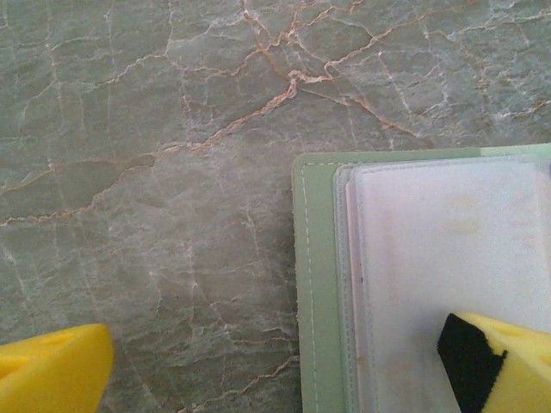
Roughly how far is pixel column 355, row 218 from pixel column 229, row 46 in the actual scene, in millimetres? 73
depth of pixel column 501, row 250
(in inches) 3.7
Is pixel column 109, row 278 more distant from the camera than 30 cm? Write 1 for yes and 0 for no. 0
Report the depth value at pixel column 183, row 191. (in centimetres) 11.2
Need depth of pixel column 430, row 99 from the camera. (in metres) 0.109
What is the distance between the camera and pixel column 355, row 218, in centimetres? 9.7
